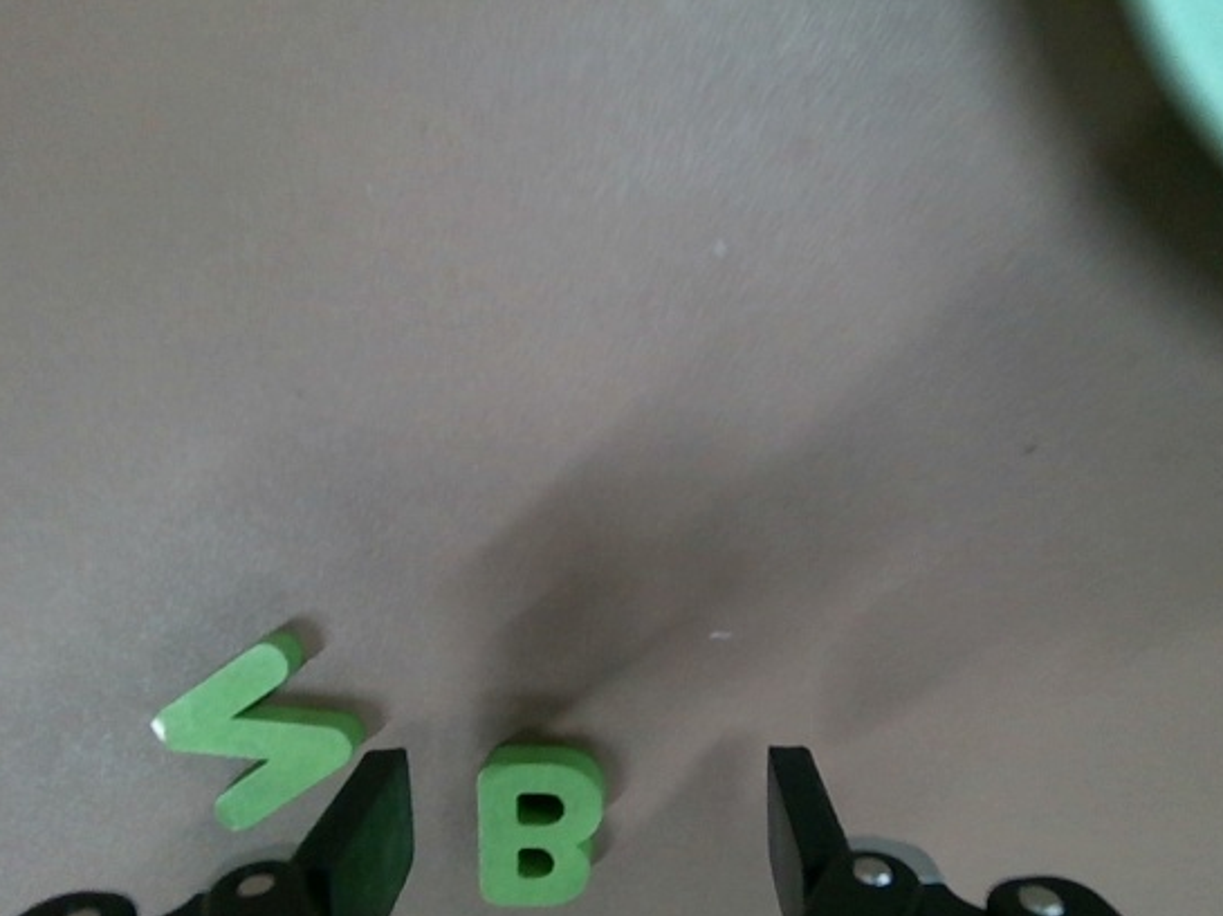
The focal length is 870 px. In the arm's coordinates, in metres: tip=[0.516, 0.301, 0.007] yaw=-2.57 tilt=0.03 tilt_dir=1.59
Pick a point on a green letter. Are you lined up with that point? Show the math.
Green letter: pixel (541, 793)
Spot straight below the gripper: (591, 757)
Error right in the image ~ -0.010 m
Error up in the image ~ -0.006 m
Image right, in the arm's axes = (cos(yaw), sin(yaw)) = (cos(-2.57), sin(-2.57)) = (-0.841, -0.541)
Image up, in the arm's axes = (-sin(yaw), cos(yaw)) = (0.541, -0.841)
Move = error right * image right + error up * image up = -0.010 * (-0.841, -0.541) + (-0.006) * (0.541, -0.841) = (0.005, 0.010) m
Target = tip + move = (0.516, 0.301) + (0.005, 0.010) = (0.521, 0.311) m
Length of the move = sqrt(0.005**2 + 0.010**2) = 0.011 m
Lined up (within 0.02 m)? 0.011 < 0.02, so yes
